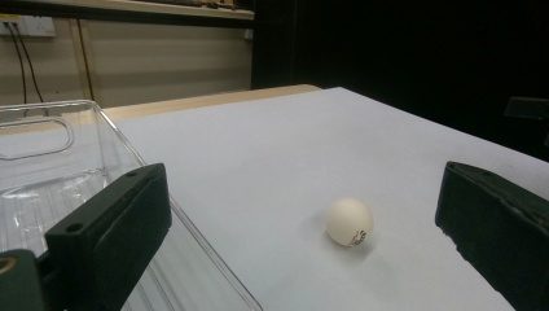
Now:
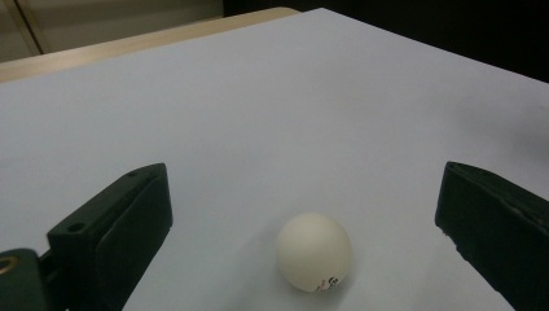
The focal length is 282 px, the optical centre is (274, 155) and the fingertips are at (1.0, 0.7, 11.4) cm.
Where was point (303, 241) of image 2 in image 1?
[343, 211]
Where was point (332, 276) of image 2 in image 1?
[362, 230]
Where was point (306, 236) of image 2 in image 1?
[346, 206]
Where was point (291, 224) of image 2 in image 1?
[336, 202]
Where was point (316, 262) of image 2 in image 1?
[352, 220]
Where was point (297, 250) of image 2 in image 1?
[340, 214]
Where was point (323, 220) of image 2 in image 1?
[355, 201]
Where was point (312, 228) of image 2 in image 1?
[349, 203]
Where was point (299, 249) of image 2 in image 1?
[342, 213]
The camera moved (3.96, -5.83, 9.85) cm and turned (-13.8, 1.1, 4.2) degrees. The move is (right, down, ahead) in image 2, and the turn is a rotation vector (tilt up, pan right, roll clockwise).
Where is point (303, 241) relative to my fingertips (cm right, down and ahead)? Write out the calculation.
In image 1: (343, 211)
Lens distortion: small
Corrected for the turn = (343, 211) rotated by (13.8, -1.1, -4.2) degrees = (338, 137)
Shift in y = 137 − 241 = -104 px
Pixels from centre = 137 − 155 = -18 px
Depth = (focal length × move down − pixels from centre × move ahead) / shift = (282 × (-5.83) − (-18) × 9.85) / (-104) = (-1644.06 − (-177.3)) / (-104) = -1466.76 / (-104) = 14.1 cm
Right of the camera = (x − centre x) × depth / focal length = (303 − 274) × 14.1 / 282 = 1.4 cm
Down from the camera = (y − centre y) × depth / focal length = (241 − 155) × 14.1 / 282 = 4.3 cm
From the fingertips = (right, down, depth) − fingertips = (1.4, 4.3, 14.1) − (1.0, 0.7, 11.4) = (0.4, 3.6, 2.7) cm
Would the fingertips close on that exact spot? no
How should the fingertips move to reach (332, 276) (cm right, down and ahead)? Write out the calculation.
In image 1: (362, 230)
Lens distortion: small
Corrected for the turn = (362, 230) rotated by (13.8, -1.1, -4.2) degrees = (356, 154)
Shift in y = 154 − 276 = -122 px
Pixels from centre = 154 − 155 = -1 px
Depth = (focal length × move down − pixels from centre × move ahead) / shift = (282 × (-5.83) − (-1) × 9.85) / (-122) = (-1644.06 − (-9.85)) / (-122) = -1634.21 / (-122) = 13.4 cm
Right of the camera = (x − centre x) × depth / focal length = (332 − 274) × 13.4 / 282 = 2.8 cm
Down from the camera = (y − centre y) × depth / focal length = (276 − 155) × 13.4 / 282 = 5.7 cm
From the fingertips = (right, down, depth) − fingertips = (2.8, 5.7, 13.4) − (1.0, 0.7, 11.4) = (1.8, 5.0, 2.0) cm
Would the fingertips close on that exact spot? no
